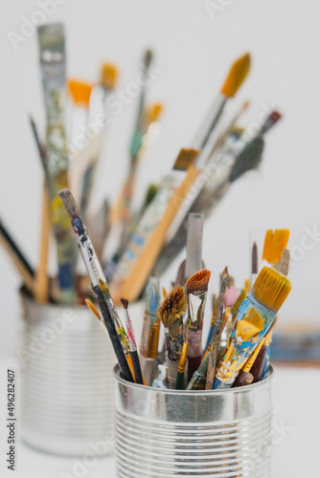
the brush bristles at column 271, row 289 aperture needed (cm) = 1.9
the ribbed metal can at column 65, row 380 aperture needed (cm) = 6.1
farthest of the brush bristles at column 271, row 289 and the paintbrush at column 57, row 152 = paintbrush
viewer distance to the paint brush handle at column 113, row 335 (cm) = 57.3
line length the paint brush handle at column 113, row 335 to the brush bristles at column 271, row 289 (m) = 0.092
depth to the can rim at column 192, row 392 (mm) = 551
